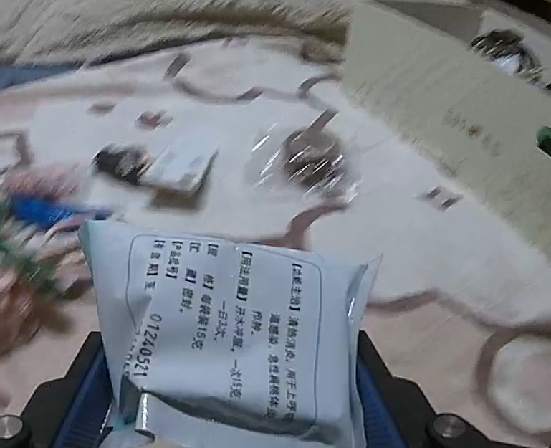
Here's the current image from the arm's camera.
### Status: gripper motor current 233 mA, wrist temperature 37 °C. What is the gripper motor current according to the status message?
The gripper motor current is 233 mA.

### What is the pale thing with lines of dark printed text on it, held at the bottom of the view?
It is a sealed packet of medicine with Chinese text printed on it.

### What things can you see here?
A printed medicine packet, gripper fingers, a pale box, a clear plastic wrapper with something brown in it, some small colourful items and a patterned cloth

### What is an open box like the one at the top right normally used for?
Holding or storing things

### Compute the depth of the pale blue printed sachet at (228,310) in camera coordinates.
Approximately 97 millimeters

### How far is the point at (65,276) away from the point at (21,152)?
Approximately 172 millimeters

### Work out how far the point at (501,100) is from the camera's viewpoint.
Approximately 313 millimeters

